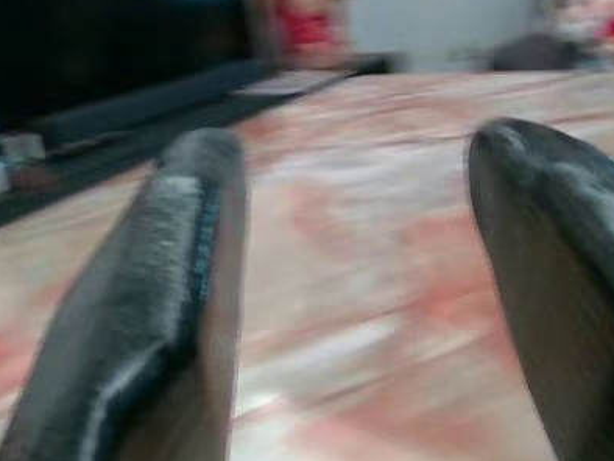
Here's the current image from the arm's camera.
Input: What distance separates pixel [440, 296] from the camera in centimeters? Format: JSON
Output: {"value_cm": 31.8}
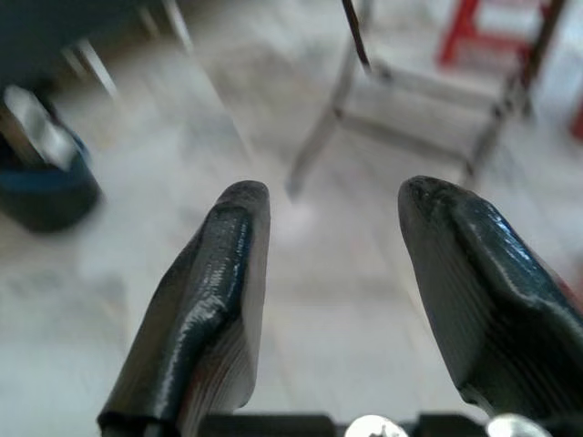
Input: What distance separates pixel [54, 278] from the camera in centimeters? Format: JSON
Output: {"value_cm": 89.0}
